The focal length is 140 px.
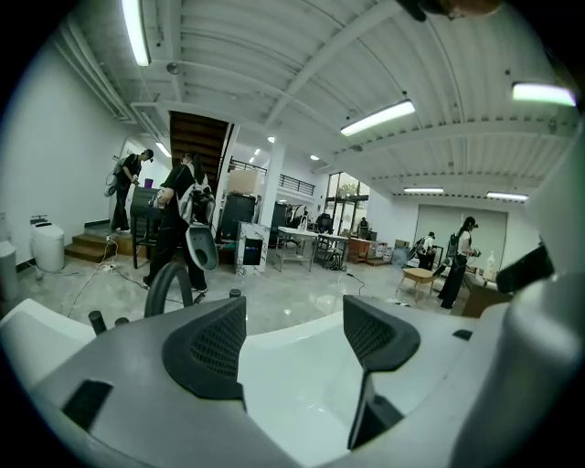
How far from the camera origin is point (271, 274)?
226.3 cm

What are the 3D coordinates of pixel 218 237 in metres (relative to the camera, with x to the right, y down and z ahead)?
(-1.489, 0.108, 2.472)

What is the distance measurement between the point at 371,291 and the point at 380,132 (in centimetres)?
291.9

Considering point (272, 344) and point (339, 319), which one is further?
point (339, 319)

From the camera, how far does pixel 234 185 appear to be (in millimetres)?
3746

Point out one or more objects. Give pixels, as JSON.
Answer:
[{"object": "spout", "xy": [170, 284]}]

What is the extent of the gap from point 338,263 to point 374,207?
13.704 ft

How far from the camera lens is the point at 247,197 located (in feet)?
8.43

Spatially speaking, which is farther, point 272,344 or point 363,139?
point 363,139

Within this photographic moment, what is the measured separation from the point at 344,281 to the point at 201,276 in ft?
7.77

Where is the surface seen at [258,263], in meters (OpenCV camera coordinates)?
(-0.587, 0.519, 2.148)

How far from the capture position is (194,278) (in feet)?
4.25

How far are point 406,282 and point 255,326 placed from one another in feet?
11.50

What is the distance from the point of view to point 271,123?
2283 millimetres

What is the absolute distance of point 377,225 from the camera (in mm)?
5626

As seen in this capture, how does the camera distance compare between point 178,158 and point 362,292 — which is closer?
point 362,292

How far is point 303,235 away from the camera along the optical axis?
259.3 cm

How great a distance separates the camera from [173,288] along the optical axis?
47.41 inches
